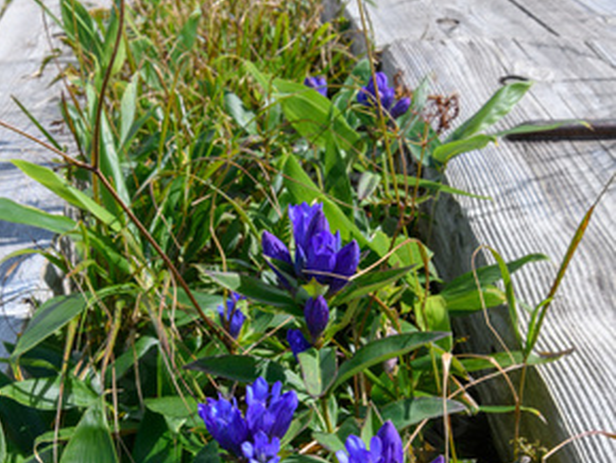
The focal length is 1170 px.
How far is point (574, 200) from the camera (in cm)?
111.6
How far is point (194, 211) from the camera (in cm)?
114.3
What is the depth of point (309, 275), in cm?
84.8
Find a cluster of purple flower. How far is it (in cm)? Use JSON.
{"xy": [311, 266], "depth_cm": 83.6}
